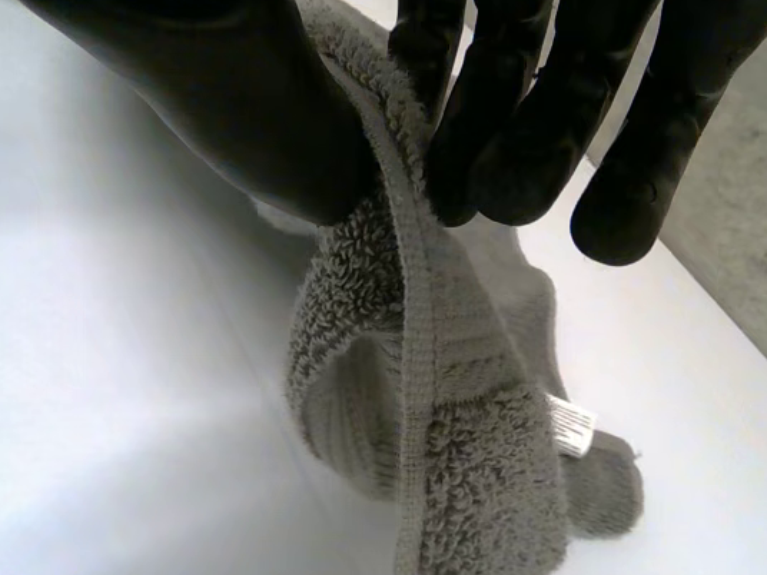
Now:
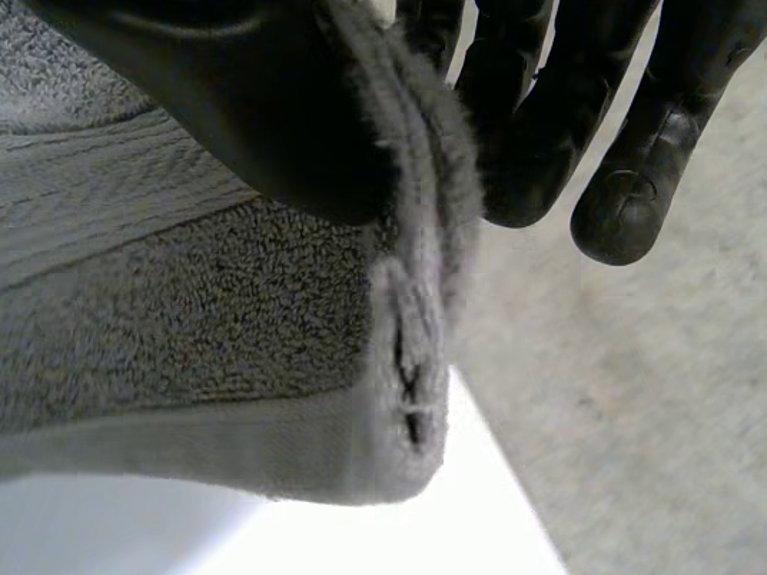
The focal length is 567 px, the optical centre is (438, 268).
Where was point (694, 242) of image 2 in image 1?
out of view
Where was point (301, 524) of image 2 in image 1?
[729, 529]
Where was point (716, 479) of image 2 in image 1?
out of view
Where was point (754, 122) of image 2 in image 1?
out of view
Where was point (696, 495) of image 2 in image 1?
out of view
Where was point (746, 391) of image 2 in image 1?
out of view
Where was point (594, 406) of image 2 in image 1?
out of view
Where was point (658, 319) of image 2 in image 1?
out of view
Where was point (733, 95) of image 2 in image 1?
out of view
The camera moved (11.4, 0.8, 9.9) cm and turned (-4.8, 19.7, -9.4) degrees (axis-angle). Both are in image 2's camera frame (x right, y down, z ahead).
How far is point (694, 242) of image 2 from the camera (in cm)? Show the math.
Match in image 1: out of view, so can't triangulate
Depth by eye: about 49.2 cm
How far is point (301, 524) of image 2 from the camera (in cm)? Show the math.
Match in image 1: (729, 529)
Lens distortion: small
With the camera's turn undone = (729, 529) rotated by (4.8, -19.7, 9.4) degrees = (472, 476)
Parallax in x = 472 - 301 = 171 px
Pixels from centre = 472 - 438 = 34 px
Depth = (focal length * move right - pixels from centre * move ahead) / parallax = (567 * 11.4 - 34 * 9.9) / 171 = (6463.8 - 336.6) / 171 = 6127.2 / 171 = 35.8 cm
